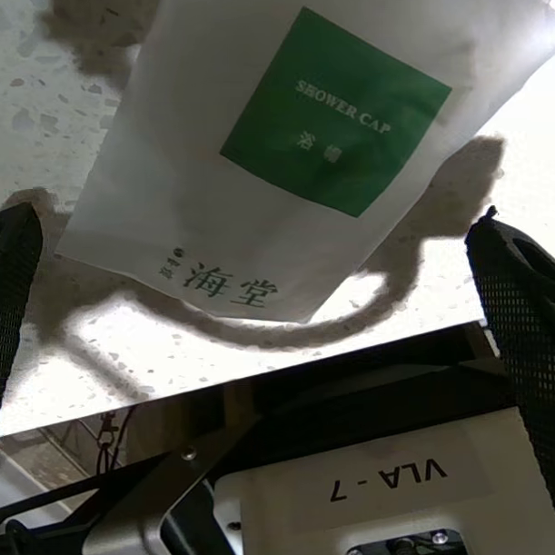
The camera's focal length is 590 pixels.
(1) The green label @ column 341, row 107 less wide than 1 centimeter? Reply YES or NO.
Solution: NO
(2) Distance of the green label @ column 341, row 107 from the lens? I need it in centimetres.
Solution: Around 9.7 centimeters.
